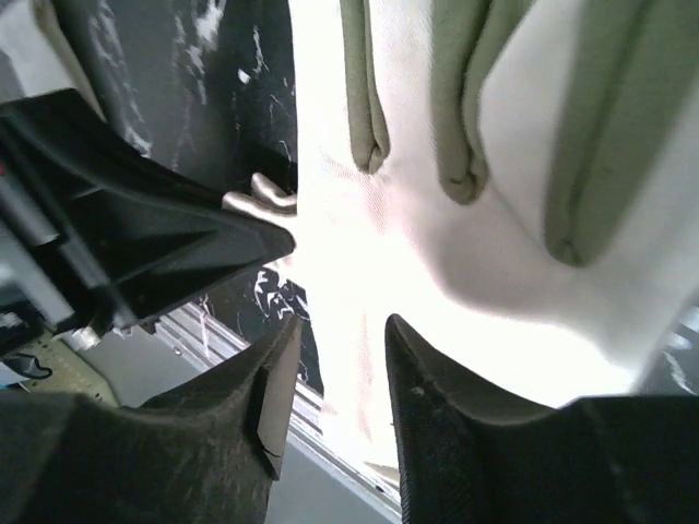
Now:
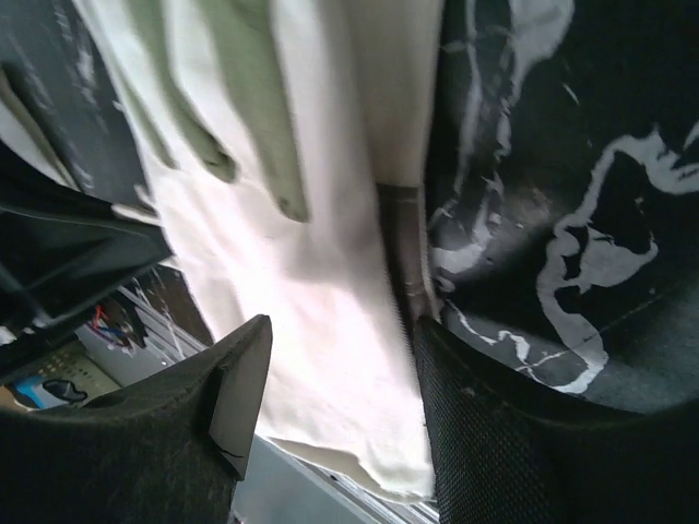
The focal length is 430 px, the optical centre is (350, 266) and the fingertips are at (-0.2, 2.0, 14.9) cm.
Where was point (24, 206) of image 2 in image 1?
[124, 185]
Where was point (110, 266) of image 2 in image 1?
[207, 264]
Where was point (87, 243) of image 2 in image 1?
[187, 236]
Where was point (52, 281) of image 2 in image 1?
[142, 275]
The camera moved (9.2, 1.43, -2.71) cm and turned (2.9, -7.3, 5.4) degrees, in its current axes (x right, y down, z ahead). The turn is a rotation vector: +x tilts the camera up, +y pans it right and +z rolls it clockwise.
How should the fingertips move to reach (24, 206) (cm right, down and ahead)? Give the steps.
Same point in image 1: (124, 185)
Lens distortion: small
With the camera's turn undone = (124, 185) rotated by (-2.9, 7.3, -5.4) degrees = (186, 229)
Disparity in x = 186 − 24 = 162 px
Pixels from centre = 186 − 350 = -164 px
Depth = (focal length × move right − pixels from centre × move ahead) / disparity = (430 × 9.2 − (-164) × (-2.71)) / 162 = (3956 − 444.44) / 162 = 3511.56 / 162 = 21.7 cm
Right of the camera ≈ -16.7 cm
Down from the camera ≈ -3.1 cm
From the fingertips = (right, down, depth) − fingertips = (-16.7, -3.1, 21.7) − (-0.2, 2.0, 14.9) = (-16.5, -5.1, 6.8) cm
Between the fingers? no
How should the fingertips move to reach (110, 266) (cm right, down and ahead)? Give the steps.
Same point in image 1: (207, 264)
Lens distortion: small
With the camera's turn undone = (207, 264) rotated by (-2.9, 7.3, -5.4) degrees = (267, 296)
Disparity in x = 267 − 110 = 157 px
Pixels from centre = 267 − 350 = -83 px
Depth = (focal length × move right − pixels from centre × move ahead) / disparity = (430 × 9.2 − (-83) × (-2.71)) / 157 = (3956 − 224.93) / 157 = 3731.07 / 157 = 23.8 cm
Right of the camera = (x − centre x) × depth / focal length = (110 − 350) × 23.8 / 430 = -13.3 cm
Down from the camera = (y − centre y) × depth / focal length = (266 − 266) × 23.8 / 430 = 0.0 cm
From the fingertips = (right, down, depth) − fingertips = (-13.3, 0.0, 23.8) − (-0.2, 2.0, 14.9) = (-13.1, -2.0, 8.9) cm
Between the fingers? no
